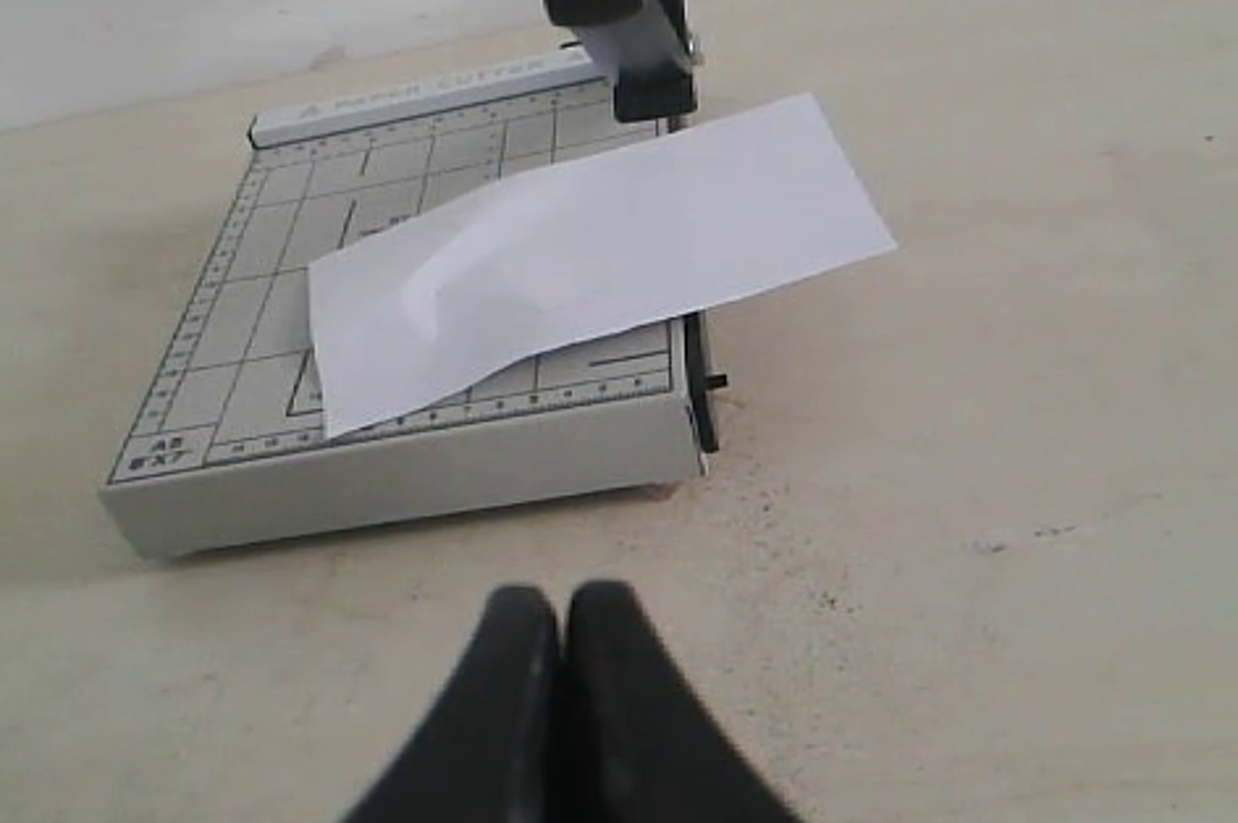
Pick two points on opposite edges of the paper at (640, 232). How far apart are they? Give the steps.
Real span ≈ 17.4 cm
Opposite edges: (316, 342), (848, 163)
Span in the image = √((848 - 316)² + (342 - 163)²) = 561 px
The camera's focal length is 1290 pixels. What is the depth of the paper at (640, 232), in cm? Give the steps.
Depth = focal length × real span / span in the image = 1290 × 17.4 / 561 = 40.0 cm
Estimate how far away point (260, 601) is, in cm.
38.6
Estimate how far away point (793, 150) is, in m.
0.398
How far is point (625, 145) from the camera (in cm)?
47.3
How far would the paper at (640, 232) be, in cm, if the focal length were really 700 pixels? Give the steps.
Depth = focal length × real span / span in the image = 700 × 17.4 / 561 = 21.7 cm
